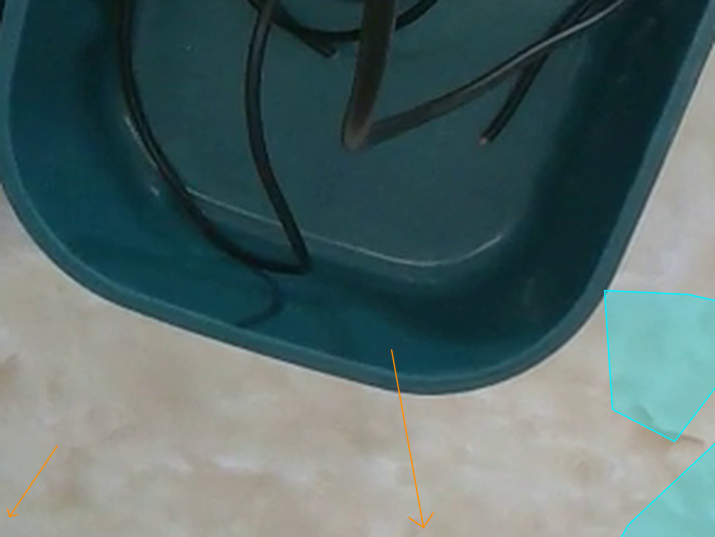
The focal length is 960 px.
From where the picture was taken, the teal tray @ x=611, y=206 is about 24.5 cm away.
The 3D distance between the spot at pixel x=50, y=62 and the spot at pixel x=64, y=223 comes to 4.4 cm.
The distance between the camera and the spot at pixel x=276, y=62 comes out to 29.5 cm.
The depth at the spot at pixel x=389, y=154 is 30.1 cm.
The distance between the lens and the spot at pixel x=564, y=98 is 28.9 cm.
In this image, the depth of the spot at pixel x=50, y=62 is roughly 25.9 cm.
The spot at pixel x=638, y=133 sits 24.2 cm from the camera.
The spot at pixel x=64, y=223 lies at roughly 25.4 cm from the camera.
